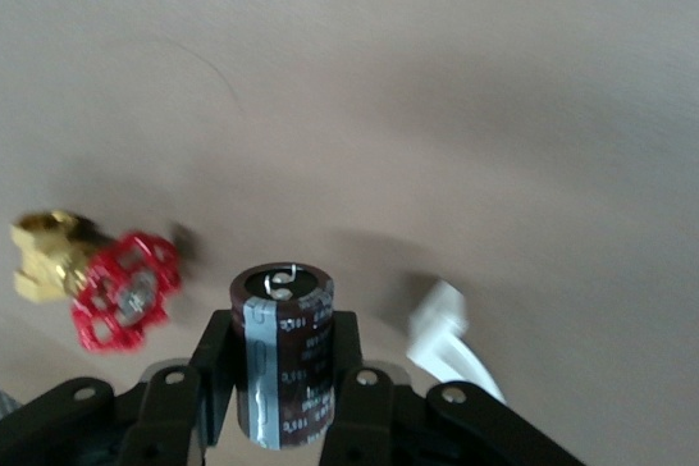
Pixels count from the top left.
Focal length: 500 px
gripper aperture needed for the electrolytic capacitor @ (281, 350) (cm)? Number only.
2.4
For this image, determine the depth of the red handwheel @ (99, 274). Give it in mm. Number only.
184
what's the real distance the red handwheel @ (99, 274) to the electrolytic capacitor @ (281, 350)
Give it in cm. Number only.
8.9
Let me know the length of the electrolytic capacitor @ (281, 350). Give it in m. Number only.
0.051
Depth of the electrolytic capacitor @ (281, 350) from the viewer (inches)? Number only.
5.1
